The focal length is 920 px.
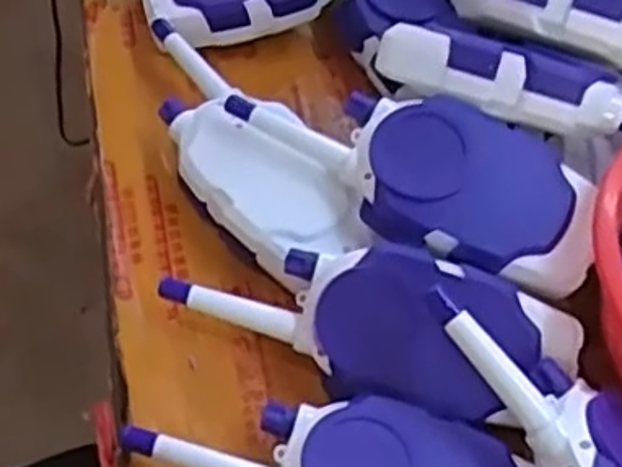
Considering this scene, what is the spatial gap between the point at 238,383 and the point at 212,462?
50mm

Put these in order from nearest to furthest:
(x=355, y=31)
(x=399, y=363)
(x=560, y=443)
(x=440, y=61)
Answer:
(x=560, y=443), (x=399, y=363), (x=440, y=61), (x=355, y=31)

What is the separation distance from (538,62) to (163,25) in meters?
0.190

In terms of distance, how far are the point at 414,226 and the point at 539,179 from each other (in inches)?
2.21

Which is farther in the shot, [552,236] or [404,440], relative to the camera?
[552,236]

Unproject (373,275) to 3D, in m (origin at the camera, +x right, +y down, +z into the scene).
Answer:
(0.025, 0.017, 0.379)

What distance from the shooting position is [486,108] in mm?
411

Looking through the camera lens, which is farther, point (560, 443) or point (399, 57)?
point (399, 57)

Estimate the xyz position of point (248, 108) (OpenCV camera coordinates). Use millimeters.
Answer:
(-29, -57, 420)

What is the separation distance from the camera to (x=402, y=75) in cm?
42.3

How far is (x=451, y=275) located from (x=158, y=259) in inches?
5.49

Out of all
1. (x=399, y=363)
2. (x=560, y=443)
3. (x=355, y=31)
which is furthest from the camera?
(x=355, y=31)

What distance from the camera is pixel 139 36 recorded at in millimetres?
508

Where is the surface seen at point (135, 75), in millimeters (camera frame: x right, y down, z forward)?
(-94, -85, 486)

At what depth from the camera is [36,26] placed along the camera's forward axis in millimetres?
1419

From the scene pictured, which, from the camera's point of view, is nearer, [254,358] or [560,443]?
[560,443]

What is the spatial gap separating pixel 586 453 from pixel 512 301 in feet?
0.225

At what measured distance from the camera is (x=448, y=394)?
37.7cm

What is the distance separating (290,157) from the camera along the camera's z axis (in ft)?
1.402

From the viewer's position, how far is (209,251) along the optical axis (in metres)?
0.438

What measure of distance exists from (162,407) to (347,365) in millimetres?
80

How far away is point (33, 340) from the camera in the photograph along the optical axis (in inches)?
44.44

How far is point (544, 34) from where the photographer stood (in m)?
0.421
